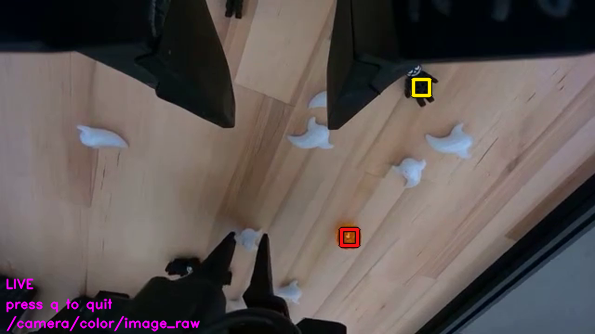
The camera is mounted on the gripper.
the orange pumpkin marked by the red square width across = 0.9 in
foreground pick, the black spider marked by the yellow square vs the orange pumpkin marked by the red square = the black spider
